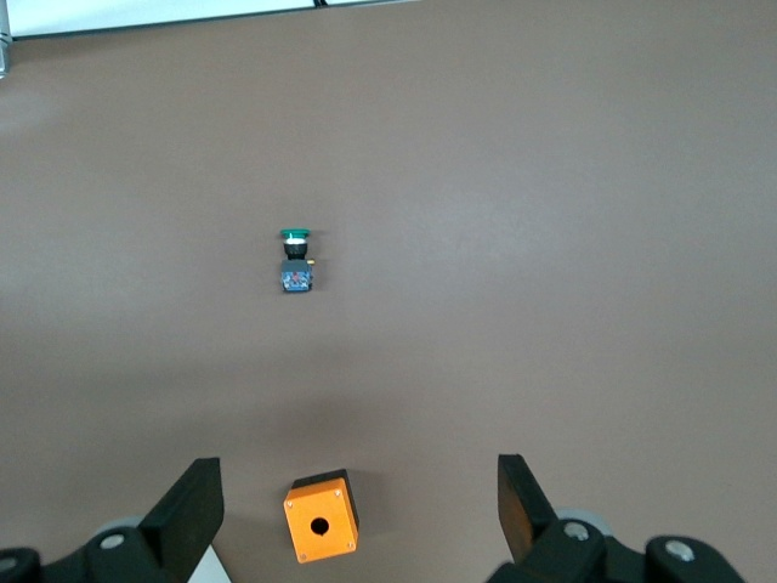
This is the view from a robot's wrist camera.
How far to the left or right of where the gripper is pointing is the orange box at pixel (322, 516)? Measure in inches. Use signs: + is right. -2.7
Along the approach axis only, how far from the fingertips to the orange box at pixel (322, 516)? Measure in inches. 14.3
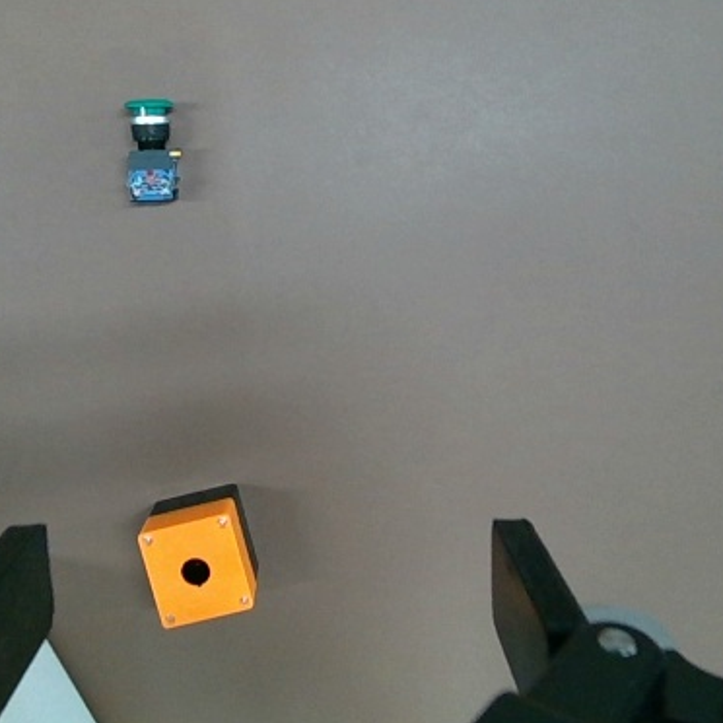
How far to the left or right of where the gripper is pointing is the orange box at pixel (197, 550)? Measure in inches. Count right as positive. -3.1
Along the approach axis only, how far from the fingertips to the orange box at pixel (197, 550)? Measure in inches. 14.9
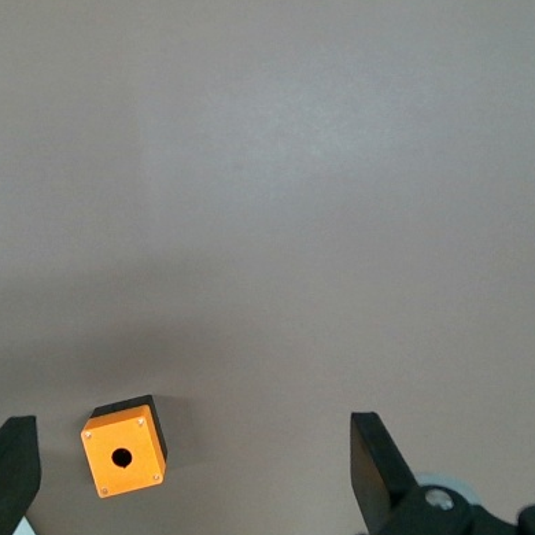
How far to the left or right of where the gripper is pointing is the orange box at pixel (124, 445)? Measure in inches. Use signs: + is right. -3.9
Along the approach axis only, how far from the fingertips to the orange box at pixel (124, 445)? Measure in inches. 14.9
